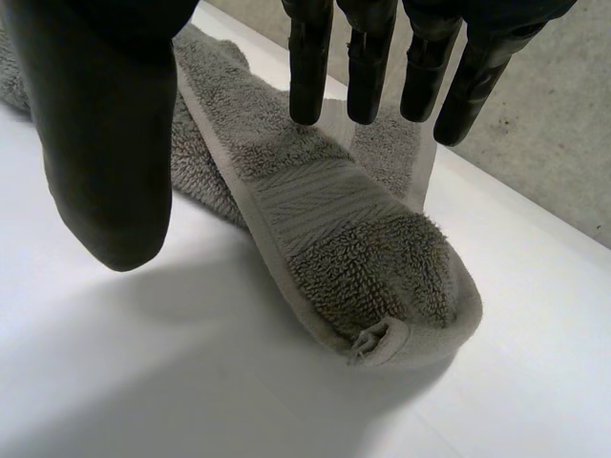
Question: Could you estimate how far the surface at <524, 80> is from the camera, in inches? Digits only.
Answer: 21.5

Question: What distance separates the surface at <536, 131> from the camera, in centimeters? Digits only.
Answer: 54.8

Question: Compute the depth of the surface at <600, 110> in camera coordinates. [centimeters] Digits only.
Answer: 50.0

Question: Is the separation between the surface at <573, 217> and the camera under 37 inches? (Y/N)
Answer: Y

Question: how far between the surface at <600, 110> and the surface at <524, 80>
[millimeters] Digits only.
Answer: 105

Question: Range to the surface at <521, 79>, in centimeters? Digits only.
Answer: 54.7

